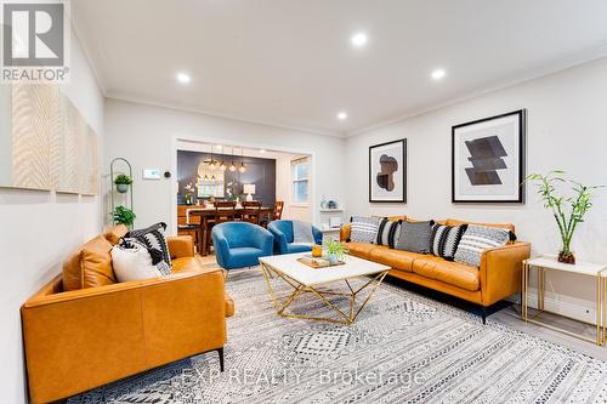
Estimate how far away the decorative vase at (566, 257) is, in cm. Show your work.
Endpoints: (557, 257), (575, 257)
True size ≈ 17.1 cm
Apparent size = 575 - 557 = 18 px
Focal length ≈ 260 px
Distance from the camera = focal length · true size / apparent size = 260 · 17.1 / 18 = 247.0 cm
